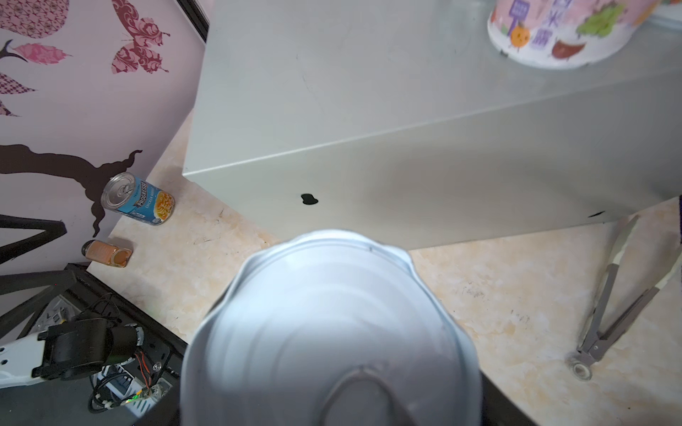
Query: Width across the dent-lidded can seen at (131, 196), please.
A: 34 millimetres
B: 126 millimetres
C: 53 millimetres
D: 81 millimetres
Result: D
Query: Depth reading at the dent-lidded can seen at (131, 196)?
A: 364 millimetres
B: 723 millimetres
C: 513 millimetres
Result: C
